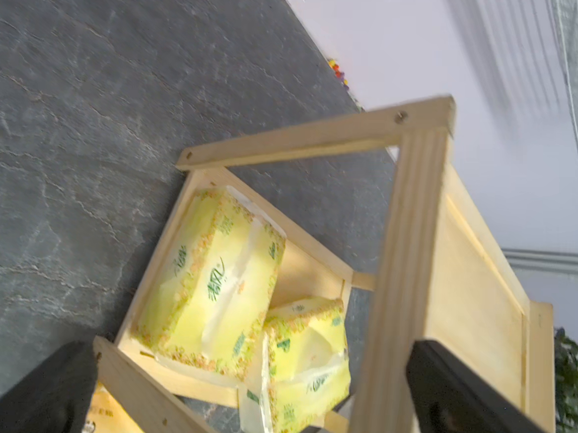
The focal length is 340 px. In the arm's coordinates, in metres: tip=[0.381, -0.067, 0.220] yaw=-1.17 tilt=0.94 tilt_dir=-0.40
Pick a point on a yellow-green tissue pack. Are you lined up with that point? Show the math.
Yellow-green tissue pack: at (199, 323)
Spot straight below the gripper: (49, 273)
Error right in the picture ≈ 0.087 m
Error up in the picture ≈ -0.037 m
Picture right, in the arm's axes = (cos(yaw), sin(yaw)) = (cos(-1.17), sin(-1.17)) = (0.390, -0.921)
Picture up, in the arm's axes = (-sin(yaw), cos(yaw)) = (0.921, 0.390)
Move = error right · picture right + error up · picture up = 0.087 · (0.390, -0.921) + (-0.037) · (0.921, 0.390) = (0.000, -0.095) m
Target = tip + move = (0.381, -0.067) + (0.000, -0.095) = (0.381, -0.162) m
Length of the move = √(0.000² + (-0.095)²) = 0.095 m
Lined up (within 0.02 m)? 0.095 ≥ 0.02, so no
